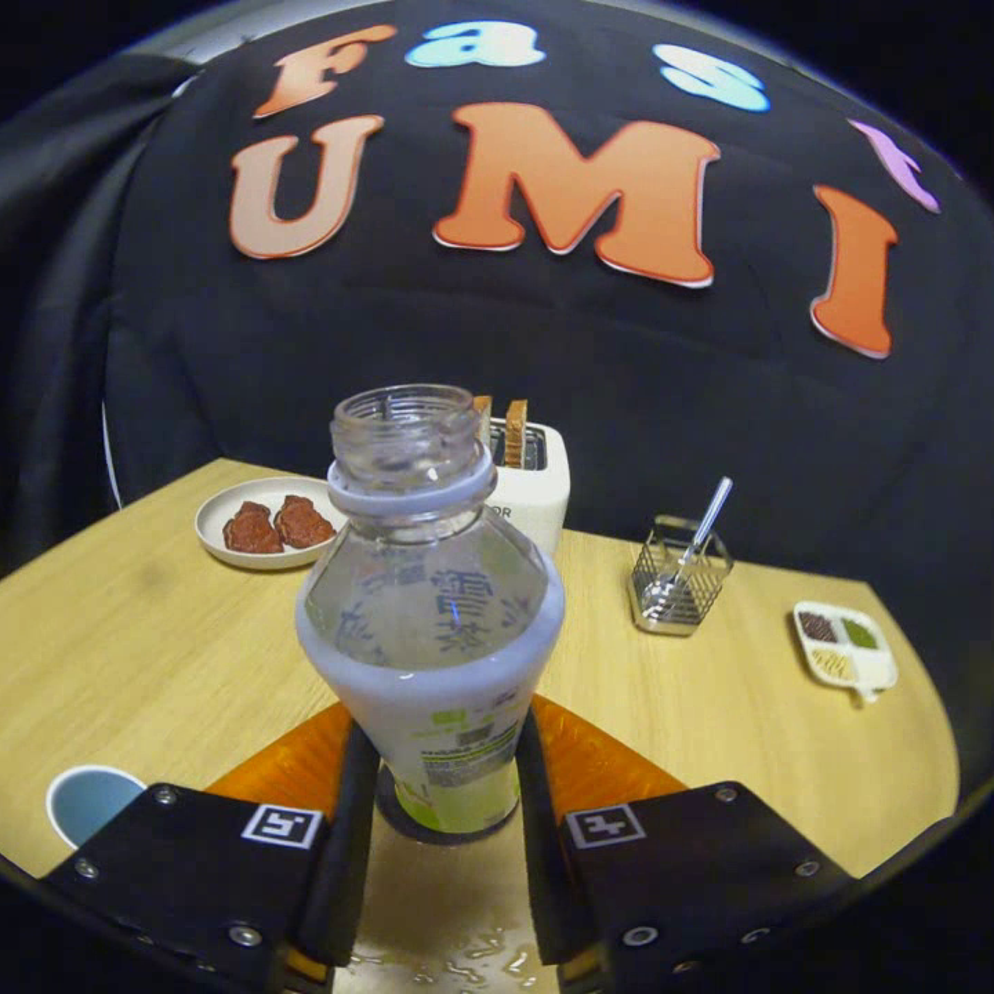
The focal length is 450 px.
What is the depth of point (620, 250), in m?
0.413
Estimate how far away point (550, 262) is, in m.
0.450
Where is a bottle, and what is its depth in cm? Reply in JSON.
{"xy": [430, 598], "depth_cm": 7.9}
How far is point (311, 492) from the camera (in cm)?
56.0
